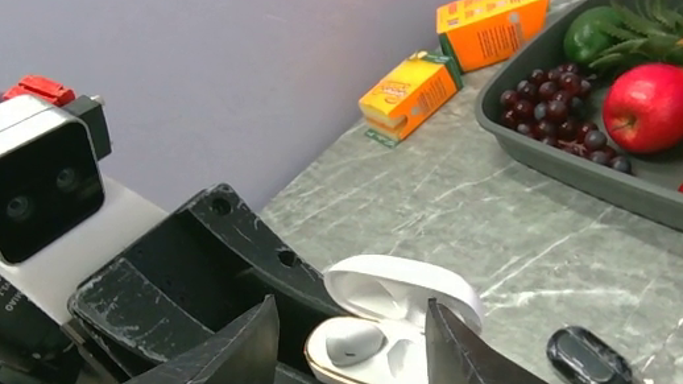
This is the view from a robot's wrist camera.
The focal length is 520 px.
The left/right gap between the gripper fingers and the white earbud measures 3 mm to the right.
The gap between the jaw tips and the white charging case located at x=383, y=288 is about 21 mm.
